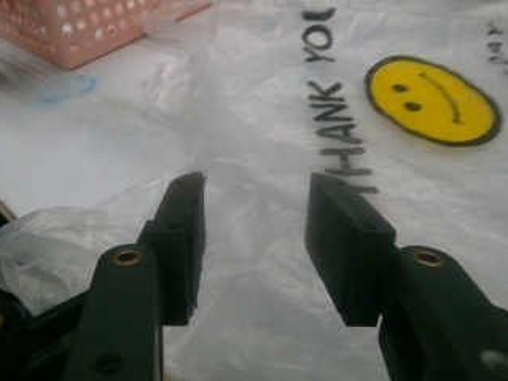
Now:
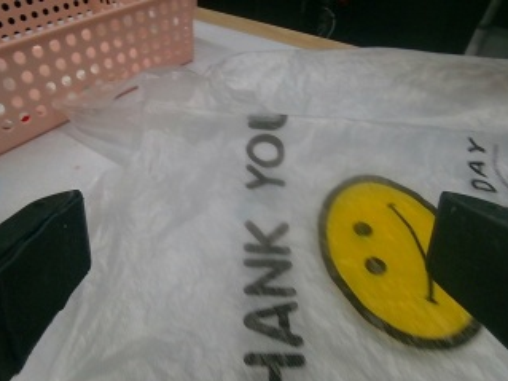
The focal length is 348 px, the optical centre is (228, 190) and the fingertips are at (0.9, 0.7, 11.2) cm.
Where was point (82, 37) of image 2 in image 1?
out of view
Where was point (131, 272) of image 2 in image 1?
[226, 112]
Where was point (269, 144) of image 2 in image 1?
[321, 33]
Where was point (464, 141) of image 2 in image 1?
[484, 26]
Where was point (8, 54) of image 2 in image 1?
out of view
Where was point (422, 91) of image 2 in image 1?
out of view
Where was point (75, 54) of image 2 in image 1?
out of view
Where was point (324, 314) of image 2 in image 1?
[376, 130]
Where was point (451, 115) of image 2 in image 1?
[473, 9]
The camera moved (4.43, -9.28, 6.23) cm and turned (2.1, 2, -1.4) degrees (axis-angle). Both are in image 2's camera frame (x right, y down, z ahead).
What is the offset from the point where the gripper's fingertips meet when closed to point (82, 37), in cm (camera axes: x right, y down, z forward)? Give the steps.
Match in image 1: out of view, so can't triangulate
Depth by eye: about 29.1 cm
Right of the camera: about -12.4 cm
Down from the camera: about -13.0 cm
From the fingertips = (right, down, depth) - fingertips = (-12.4, -13.0, 29.1) - (0.9, 0.7, 11.2) = (-13.3, -13.7, 17.9) cm
Between the fingers? no
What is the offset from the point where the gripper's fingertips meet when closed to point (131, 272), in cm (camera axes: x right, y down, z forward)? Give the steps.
Match in image 1: (226, 112)
Lens distortion: small
Corrected for the turn = (226, 112) rotated by (-2.1, -2, 1.4) degrees = (216, 125)
Disparity in y = 125 - 272 = -147 px
Pixels from centre = 125 - 190 = -65 px
Depth = (focal length * move down - pixels from centre * move ahead) / disparity = (348 * (-9.28) - (-65) * 6.23) / (-147) = (-3229.44 - (-404.95)) / (-147) = -2824.49 / (-147) = 19.2 cm
Right of the camera = (x - centre x) * depth / focal length = (131 - 228) * 19.2 / 348 = -5.4 cm
Down from the camera = (y - centre y) * depth / focal length = (272 - 190) * 19.2 / 348 = 4.5 cm
From the fingertips = (right, down, depth) - fingertips = (-5.4, 4.5, 19.2) - (0.9, 0.7, 11.2) = (-6.3, 3.8, 8.0) cm
Between the fingers? no
